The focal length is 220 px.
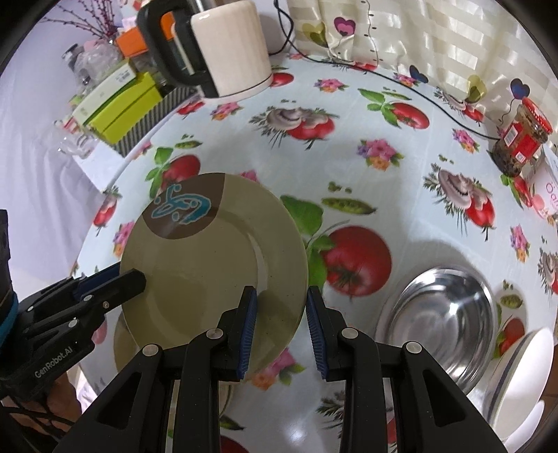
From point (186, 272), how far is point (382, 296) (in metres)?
0.162

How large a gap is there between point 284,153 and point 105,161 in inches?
16.20

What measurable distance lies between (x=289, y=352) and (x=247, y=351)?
9.9 centimetres

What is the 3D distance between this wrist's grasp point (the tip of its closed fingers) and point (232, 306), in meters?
0.032

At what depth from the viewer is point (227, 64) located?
0.242 metres

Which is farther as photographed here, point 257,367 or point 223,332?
point 257,367

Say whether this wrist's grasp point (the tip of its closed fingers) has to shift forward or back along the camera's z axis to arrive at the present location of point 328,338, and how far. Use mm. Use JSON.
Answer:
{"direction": "back", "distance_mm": 53}

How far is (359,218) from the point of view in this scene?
0.649ft

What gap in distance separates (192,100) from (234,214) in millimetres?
356

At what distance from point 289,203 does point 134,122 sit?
1.257 ft

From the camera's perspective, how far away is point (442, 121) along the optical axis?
9.10 inches

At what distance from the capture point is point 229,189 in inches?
5.57

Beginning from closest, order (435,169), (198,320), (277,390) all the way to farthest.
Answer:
1. (198,320)
2. (277,390)
3. (435,169)

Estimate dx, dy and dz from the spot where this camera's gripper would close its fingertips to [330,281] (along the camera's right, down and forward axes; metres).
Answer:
(0.045, 0.002, 0.053)

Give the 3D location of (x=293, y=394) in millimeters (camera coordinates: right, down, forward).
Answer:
(13, 137, 150)

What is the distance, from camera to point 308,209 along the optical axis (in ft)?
0.690

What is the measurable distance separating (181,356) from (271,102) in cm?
34.0

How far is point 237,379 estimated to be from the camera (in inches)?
2.53

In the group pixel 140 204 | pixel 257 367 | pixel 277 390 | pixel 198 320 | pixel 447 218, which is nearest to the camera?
pixel 257 367

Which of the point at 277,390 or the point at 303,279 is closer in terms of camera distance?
the point at 303,279

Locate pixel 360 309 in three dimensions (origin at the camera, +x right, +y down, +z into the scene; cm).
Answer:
(7.0, 6.3, 16.8)

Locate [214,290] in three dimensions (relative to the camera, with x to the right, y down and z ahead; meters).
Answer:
(-0.042, 0.036, 0.135)

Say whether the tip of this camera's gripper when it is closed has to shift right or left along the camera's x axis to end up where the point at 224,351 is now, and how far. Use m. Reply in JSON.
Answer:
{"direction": "left", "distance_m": 0.022}

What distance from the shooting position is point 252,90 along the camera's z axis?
296 mm

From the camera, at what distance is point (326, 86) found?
29.0 cm

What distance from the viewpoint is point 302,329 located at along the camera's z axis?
17.1cm
